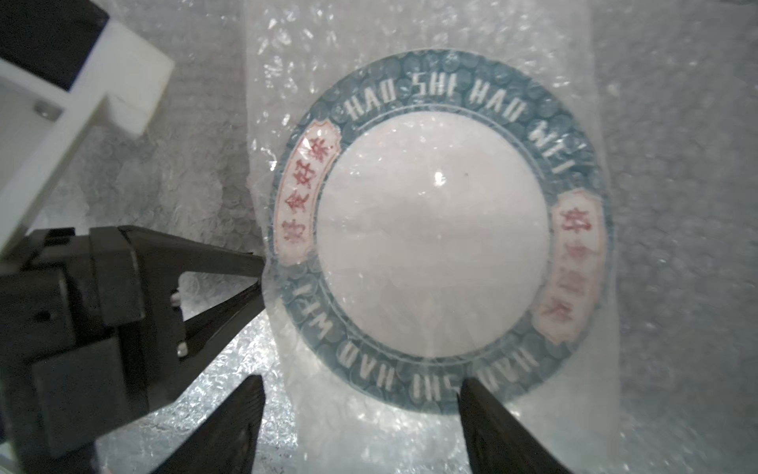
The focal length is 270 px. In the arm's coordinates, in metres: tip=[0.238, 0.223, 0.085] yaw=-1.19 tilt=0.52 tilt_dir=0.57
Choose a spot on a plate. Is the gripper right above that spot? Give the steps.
Plate: at (440, 229)
Going straight down, the gripper lands at: (381, 332)
Gap right in the picture ≈ 0.035 m
Gap up in the picture ≈ 0.057 m
Picture right, in the arm's axes = (cos(yaw), sin(yaw)) = (cos(-1.19), sin(-1.19)) = (0.372, -0.928)
Picture up, in the arm's axes = (-sin(yaw), cos(yaw)) = (0.928, 0.372)
Move = gap right × picture right + gap up × picture up = 0.035 × (0.372, -0.928) + 0.057 × (0.928, 0.372) = (0.066, -0.011) m
Target = tip + move = (0.238, 0.223) + (0.066, -0.011) = (0.304, 0.212) m
Length of the move = √(0.066² + (-0.011)²) = 0.067 m
Lined up (within 0.02 m)? 0.067 ≥ 0.02, so no
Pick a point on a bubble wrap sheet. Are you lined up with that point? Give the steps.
Bubble wrap sheet: at (675, 50)
Going straight down, the gripper lands at: (381, 332)
Gap right in the picture ≈ 0.168 m
Gap up in the picture ≈ 0.154 m
Picture right, in the arm's axes = (cos(yaw), sin(yaw)) = (cos(-1.19), sin(-1.19)) = (0.372, -0.928)
Picture up, in the arm's axes = (-sin(yaw), cos(yaw)) = (0.928, 0.372)
Move = gap right × picture right + gap up × picture up = 0.168 × (0.372, -0.928) + 0.154 × (0.928, 0.372) = (0.205, -0.099) m
Target = tip + move = (0.238, 0.223) + (0.205, -0.099) = (0.443, 0.124) m
Length of the move = √(0.205² + (-0.099)²) = 0.228 m
Lined up (within 0.02 m)? 0.228 ≥ 0.02, so no
